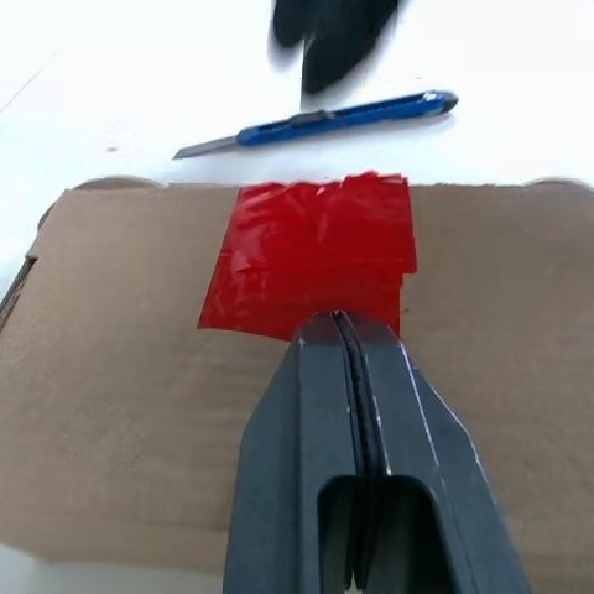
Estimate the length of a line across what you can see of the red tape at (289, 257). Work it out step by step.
Actual size ≈ 4.9 cm
Edge pixels: (217, 262), (414, 251)
Size in pixels = √((414 − 217)² + (262 − 251)²) = 197 px
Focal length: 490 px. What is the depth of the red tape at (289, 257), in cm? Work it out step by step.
Distance = focal length × actual size ÷ size in pixels = 490 × 4.9 ÷ 197 = 12.2 cm
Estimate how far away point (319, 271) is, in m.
0.11
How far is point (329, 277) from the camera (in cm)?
11.3
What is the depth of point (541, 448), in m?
0.09
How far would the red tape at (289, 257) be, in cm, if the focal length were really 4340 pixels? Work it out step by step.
Distance = focal length × actual size ÷ size in pixels = 4340 × 4.9 ÷ 197 = 107.9 cm
